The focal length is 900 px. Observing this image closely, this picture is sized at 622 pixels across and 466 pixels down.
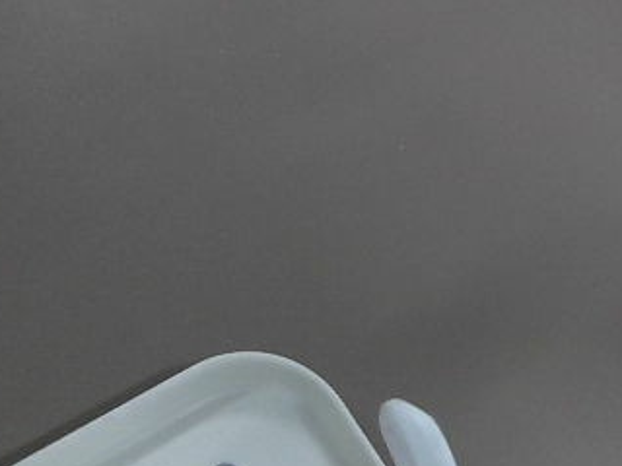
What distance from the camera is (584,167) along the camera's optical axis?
0.377 metres

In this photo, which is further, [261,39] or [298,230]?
[261,39]

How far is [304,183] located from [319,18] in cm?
8.2

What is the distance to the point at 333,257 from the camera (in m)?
0.325

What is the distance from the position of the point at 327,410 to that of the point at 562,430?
0.293 feet

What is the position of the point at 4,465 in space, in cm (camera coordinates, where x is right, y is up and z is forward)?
(-8.5, -6.5, 26.8)

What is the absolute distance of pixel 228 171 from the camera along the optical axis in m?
0.330

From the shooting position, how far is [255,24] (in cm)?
36.4

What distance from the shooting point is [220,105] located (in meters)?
0.342

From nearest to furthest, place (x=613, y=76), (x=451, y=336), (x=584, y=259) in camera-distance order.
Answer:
(x=451, y=336) → (x=584, y=259) → (x=613, y=76)

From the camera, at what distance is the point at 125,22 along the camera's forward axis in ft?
1.140

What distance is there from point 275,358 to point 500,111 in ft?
0.508

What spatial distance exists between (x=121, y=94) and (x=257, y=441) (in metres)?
0.134

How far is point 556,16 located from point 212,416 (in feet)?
0.829

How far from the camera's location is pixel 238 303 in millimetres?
308

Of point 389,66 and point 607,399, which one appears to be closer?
point 607,399

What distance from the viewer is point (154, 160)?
0.324m

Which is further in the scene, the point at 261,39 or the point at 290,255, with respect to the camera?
the point at 261,39

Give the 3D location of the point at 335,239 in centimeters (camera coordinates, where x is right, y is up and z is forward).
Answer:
(0.9, -0.2, 32.9)

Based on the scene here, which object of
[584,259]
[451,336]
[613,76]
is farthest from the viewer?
[613,76]

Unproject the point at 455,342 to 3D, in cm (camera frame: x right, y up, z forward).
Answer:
(5.2, -3.9, 32.3)

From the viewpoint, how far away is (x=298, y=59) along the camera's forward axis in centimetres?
36.2

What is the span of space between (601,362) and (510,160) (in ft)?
0.295
